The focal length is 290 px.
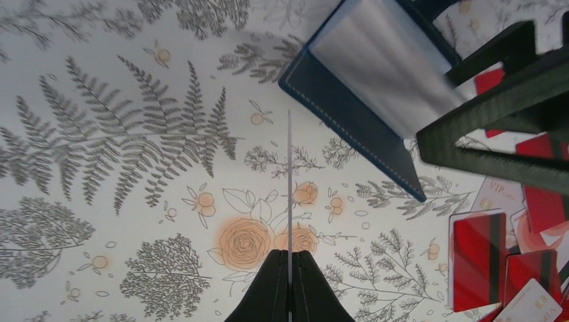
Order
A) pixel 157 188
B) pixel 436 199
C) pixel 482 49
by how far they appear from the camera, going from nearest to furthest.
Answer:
pixel 482 49 → pixel 157 188 → pixel 436 199

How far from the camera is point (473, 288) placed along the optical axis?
257mm

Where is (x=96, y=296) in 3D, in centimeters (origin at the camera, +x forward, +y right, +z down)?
(19.6, -13.0, 9.3)

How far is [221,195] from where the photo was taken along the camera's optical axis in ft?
0.675

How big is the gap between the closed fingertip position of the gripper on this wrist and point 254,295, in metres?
0.034

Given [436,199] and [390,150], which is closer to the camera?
[390,150]

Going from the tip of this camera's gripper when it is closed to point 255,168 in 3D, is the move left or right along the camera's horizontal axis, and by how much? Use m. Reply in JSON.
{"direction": "left", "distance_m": 0.024}

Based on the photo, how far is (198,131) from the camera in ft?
0.649

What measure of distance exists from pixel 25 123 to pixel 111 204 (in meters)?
0.070

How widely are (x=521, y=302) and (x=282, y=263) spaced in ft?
1.012

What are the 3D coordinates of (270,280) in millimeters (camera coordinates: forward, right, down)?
(70, -4, 29)

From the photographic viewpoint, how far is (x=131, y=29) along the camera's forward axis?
18.3 cm

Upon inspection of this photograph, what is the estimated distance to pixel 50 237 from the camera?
18.7cm

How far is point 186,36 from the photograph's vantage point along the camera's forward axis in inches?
7.48

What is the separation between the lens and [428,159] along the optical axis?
13.0 cm

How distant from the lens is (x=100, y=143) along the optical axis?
0.187 metres

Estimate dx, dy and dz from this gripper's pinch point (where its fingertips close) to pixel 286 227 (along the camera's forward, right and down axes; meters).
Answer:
(0.122, -0.001, 0.016)

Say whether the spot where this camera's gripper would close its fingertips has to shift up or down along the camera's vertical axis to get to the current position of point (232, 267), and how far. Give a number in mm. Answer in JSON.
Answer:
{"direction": "down", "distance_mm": 45}

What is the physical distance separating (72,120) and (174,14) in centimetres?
9.4

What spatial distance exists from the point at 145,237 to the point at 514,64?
0.253 metres

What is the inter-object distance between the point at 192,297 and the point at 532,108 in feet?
0.825

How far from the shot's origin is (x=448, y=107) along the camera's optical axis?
0.184 m

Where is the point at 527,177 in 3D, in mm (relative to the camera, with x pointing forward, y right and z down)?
(112, 94, 7)

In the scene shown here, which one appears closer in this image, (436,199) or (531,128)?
(531,128)

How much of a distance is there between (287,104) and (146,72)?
0.095 meters

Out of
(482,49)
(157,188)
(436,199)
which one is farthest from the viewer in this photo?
(436,199)
